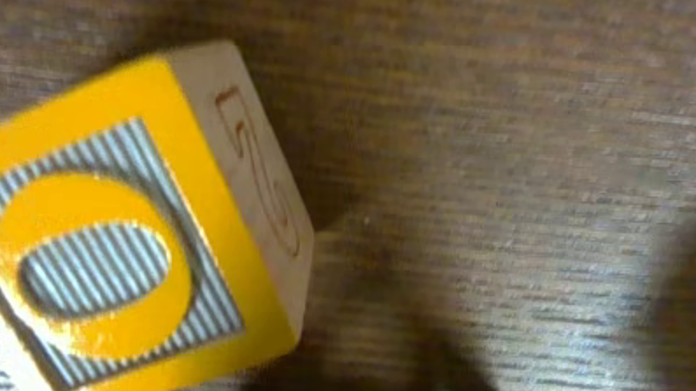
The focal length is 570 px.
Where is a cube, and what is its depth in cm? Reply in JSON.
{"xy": [104, 220], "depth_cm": 5.2}
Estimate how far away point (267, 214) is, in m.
0.06
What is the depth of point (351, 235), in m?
0.09
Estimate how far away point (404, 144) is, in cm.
8.0
